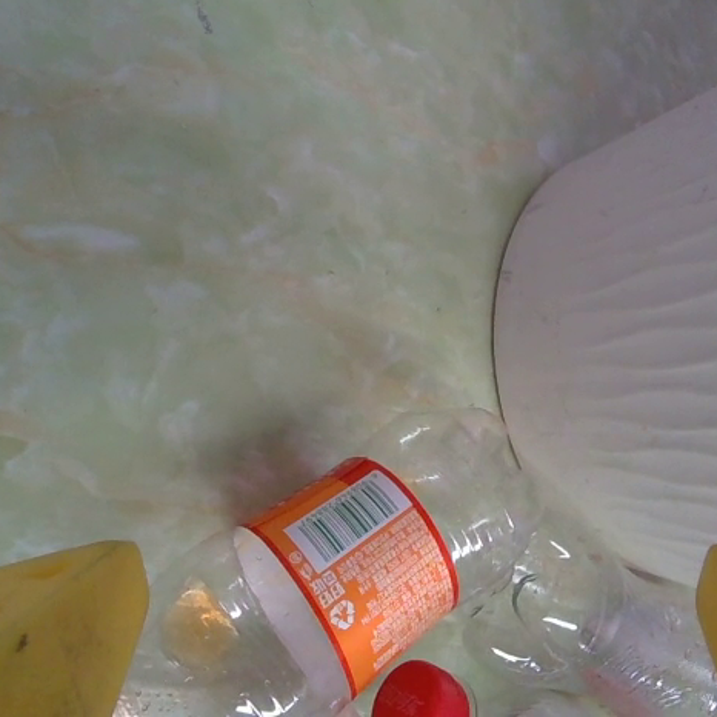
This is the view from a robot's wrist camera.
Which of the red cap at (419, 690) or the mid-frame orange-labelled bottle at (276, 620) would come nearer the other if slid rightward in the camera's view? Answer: the mid-frame orange-labelled bottle
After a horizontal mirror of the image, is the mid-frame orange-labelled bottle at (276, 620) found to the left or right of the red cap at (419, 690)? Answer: right
